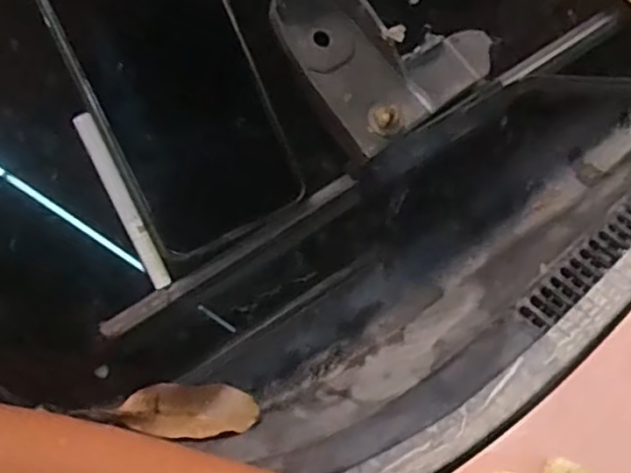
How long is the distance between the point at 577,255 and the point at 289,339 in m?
0.158

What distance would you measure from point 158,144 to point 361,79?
0.107 meters

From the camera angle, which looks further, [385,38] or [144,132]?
[385,38]

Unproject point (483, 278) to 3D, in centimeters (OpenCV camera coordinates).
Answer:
(8.9, 2.2, 37.3)

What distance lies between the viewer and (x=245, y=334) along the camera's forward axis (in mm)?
333

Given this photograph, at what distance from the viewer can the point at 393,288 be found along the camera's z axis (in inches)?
14.45

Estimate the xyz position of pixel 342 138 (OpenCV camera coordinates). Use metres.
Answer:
(0.013, -0.048, 0.342)

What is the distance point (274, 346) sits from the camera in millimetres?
340

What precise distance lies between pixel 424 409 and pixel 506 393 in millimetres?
42

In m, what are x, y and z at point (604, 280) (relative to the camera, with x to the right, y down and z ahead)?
(0.151, 0.023, 0.368)

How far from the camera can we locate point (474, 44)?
37.2 centimetres

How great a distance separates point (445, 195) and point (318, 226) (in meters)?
0.082

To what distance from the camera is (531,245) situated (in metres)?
0.383

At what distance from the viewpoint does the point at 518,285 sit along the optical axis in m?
0.362

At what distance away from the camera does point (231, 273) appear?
0.326 m

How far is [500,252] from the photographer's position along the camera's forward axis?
38.5 cm

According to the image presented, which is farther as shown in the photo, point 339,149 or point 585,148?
point 585,148

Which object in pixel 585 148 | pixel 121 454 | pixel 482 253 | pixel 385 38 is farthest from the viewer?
pixel 585 148

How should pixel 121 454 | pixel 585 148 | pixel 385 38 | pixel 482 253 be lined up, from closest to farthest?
pixel 121 454 < pixel 385 38 < pixel 482 253 < pixel 585 148

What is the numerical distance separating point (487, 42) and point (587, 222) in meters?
0.112

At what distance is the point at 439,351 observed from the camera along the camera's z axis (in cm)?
34.1

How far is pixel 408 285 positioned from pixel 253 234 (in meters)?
0.093
